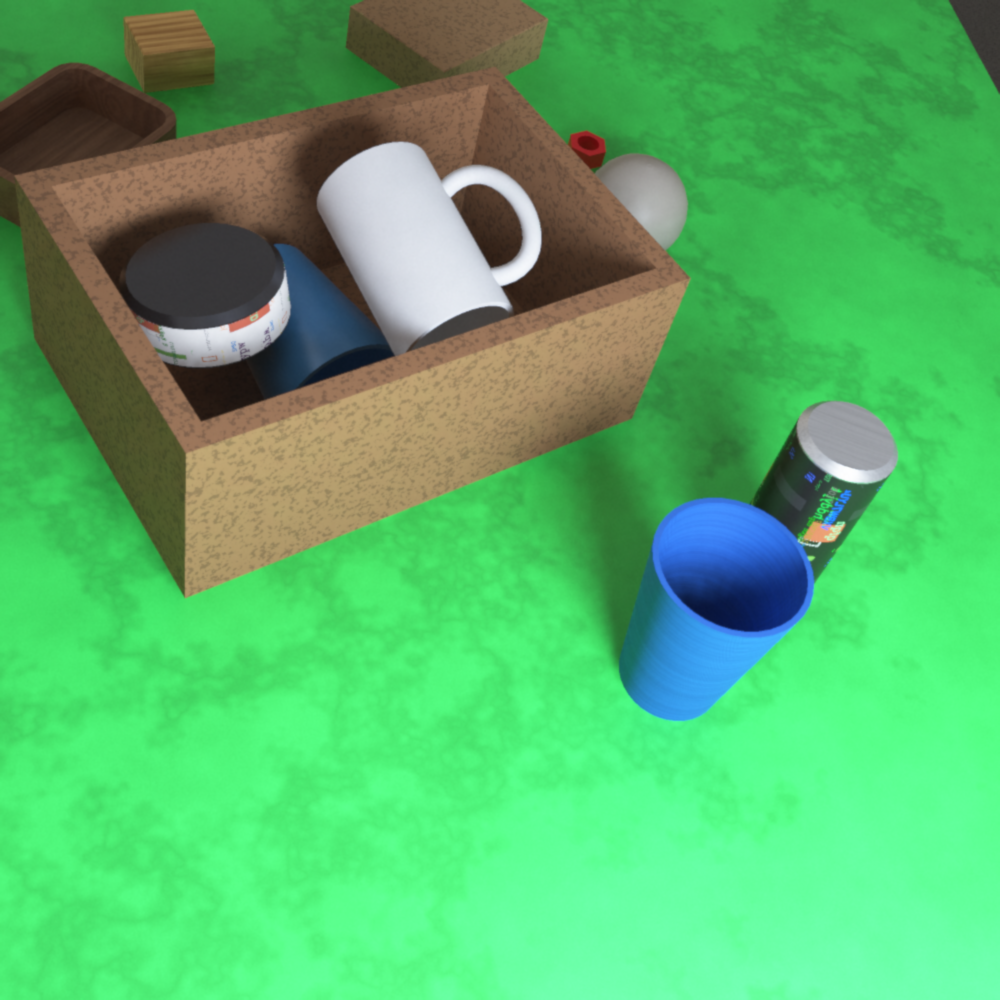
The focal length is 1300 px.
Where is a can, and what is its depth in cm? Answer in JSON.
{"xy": [827, 476], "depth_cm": 64.0}
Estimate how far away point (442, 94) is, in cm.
77.8
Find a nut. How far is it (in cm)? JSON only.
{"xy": [588, 148], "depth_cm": 96.8}
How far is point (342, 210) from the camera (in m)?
0.69
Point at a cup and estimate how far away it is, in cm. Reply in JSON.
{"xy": [724, 587], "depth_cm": 68.4}
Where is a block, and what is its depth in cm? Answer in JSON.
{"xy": [169, 50], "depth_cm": 89.5}
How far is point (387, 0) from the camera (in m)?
0.97
